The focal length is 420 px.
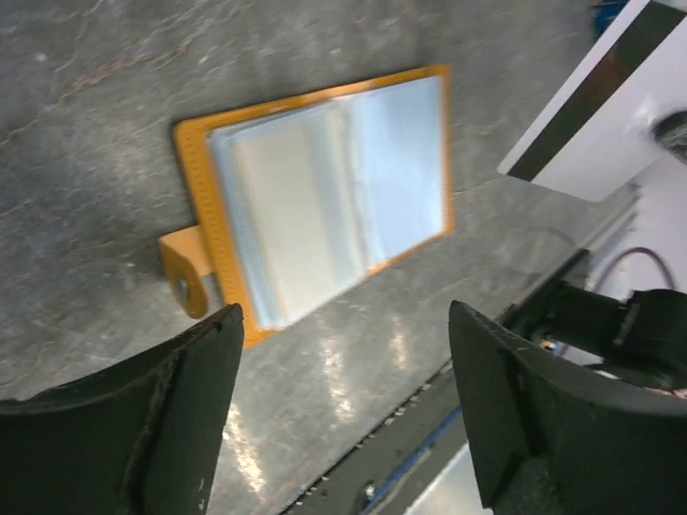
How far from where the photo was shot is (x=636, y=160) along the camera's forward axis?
180 millimetres

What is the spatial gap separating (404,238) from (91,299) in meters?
0.162

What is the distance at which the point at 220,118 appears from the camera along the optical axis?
0.161 m

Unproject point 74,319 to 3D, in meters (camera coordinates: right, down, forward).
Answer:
(-0.097, 0.021, 0.147)

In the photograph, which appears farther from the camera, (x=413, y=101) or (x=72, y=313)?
(x=413, y=101)

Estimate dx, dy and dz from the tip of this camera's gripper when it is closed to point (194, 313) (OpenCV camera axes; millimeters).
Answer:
(-57, 1, 10)

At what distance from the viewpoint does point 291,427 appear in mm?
239

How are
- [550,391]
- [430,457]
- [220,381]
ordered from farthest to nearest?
[430,457], [220,381], [550,391]

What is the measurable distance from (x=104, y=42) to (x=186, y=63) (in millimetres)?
26

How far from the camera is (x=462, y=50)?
0.840ft

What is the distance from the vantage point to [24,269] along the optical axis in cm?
13.3

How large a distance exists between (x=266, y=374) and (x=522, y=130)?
10.62 inches

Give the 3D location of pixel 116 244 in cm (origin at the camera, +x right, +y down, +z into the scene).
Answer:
(-8.4, -0.5, 15.0)

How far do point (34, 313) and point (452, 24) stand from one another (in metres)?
0.249

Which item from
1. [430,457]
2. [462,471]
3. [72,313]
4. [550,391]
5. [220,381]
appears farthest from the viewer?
[462,471]

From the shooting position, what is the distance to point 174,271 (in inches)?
6.22

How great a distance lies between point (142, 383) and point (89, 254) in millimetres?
87

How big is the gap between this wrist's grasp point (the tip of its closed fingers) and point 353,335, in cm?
11.0

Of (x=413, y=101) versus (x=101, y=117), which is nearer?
(x=101, y=117)

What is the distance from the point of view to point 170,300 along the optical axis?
170 mm

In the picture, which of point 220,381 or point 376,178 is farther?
point 376,178

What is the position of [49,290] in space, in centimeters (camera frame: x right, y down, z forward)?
(-10.1, 1.1, 14.0)

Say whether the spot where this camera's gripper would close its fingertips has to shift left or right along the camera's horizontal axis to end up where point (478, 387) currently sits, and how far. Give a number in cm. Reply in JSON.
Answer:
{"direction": "right", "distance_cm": 3.7}

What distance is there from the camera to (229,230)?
0.173 metres

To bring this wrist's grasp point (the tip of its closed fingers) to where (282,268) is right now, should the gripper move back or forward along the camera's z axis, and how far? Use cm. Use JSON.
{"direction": "forward", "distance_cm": 4.6}

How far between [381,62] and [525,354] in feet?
0.564

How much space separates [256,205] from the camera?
6.97 inches
